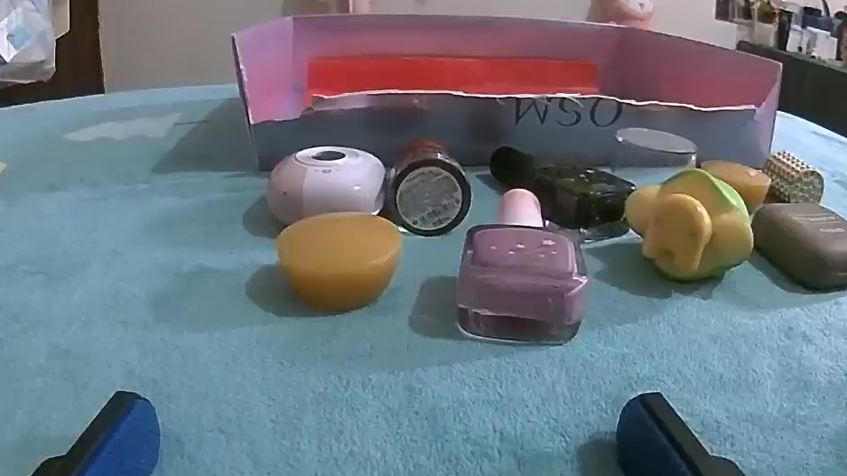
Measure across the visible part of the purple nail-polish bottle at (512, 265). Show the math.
Actual size: about 3.4 cm
Endpoints: (461, 259), (586, 274)
Apparent size = sqrt((586 - 461)^2 + (274 - 259)^2) = 126 px
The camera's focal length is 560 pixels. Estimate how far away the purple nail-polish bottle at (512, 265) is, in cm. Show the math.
Depth = focal length * actual size / apparent size = 560 * 3.4 / 126 = 15.1 cm
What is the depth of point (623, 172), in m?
0.276
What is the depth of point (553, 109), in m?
0.253
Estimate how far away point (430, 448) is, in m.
0.109
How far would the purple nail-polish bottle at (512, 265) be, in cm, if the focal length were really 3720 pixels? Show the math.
Depth = focal length * actual size / apparent size = 3720 * 3.4 / 126 = 100.4 cm
